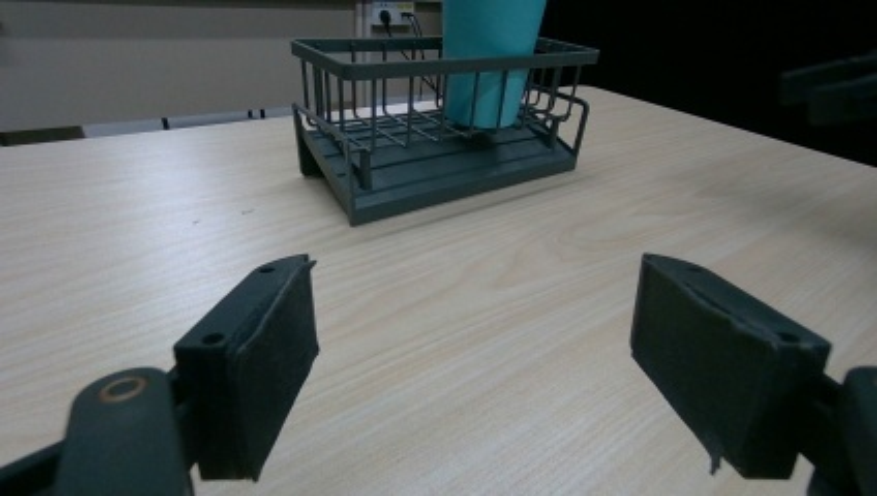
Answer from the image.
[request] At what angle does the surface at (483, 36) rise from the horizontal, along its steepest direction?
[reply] ~77 deg
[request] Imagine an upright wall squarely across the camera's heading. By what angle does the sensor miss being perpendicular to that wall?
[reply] ~58 deg
